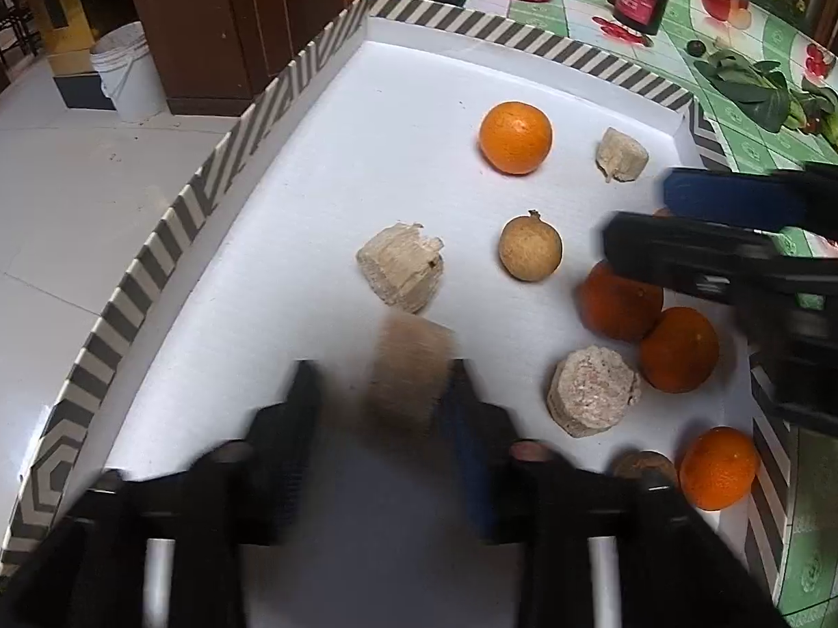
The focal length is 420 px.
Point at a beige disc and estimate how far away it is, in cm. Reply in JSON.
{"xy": [593, 389], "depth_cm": 11.3}
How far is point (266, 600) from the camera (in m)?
0.089
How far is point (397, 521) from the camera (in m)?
0.106
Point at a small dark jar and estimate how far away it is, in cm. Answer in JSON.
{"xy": [636, 1], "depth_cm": 31.8}
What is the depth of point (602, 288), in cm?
12.9
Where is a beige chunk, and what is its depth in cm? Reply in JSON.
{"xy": [409, 369], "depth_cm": 10.9}
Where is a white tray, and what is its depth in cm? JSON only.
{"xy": [236, 183], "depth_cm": 15.2}
